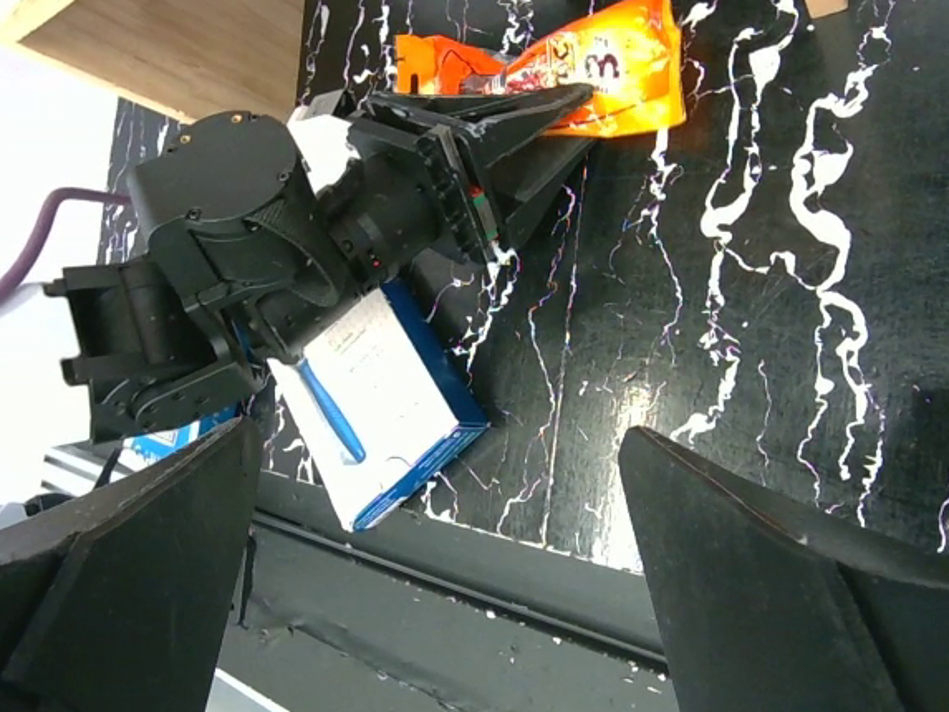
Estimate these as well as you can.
What's the sideways correction so the jaws line up with the box @ (x=413, y=414) (cm)?
Answer: 1.4cm to the left
How far forward along the gripper's pointing direction does the box @ (x=413, y=414) sit relative to the gripper's fingertips (cm)?
Answer: approximately 13.7cm
teleop check: sideways distance from claw to the orange packet @ (x=620, y=50) (cm)?
Answer: 9.2cm to the right
How far ahead of the fingertips is the orange packet @ (x=620, y=50), measured along the gripper's pointing direction (cm)?
Answer: approximately 24.2cm
